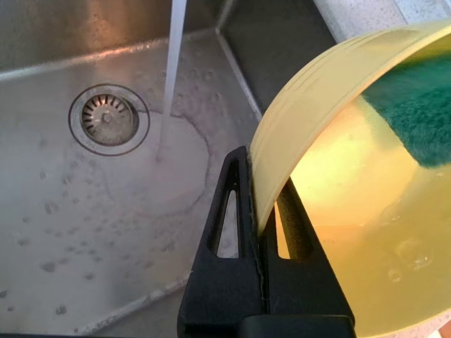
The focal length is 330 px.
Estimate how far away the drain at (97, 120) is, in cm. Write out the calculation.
Physical span ≈ 11.9 cm
Edges: (69, 120), (149, 120)
Span in pixels = 149 − 69 = 80 px
Depth = focal length × physical span ÷ span in pixels = 330 × 11.9 ÷ 80 = 49.1 cm
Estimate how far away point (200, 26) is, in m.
0.58
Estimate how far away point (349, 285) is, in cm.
15.0
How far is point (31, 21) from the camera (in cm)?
42.7
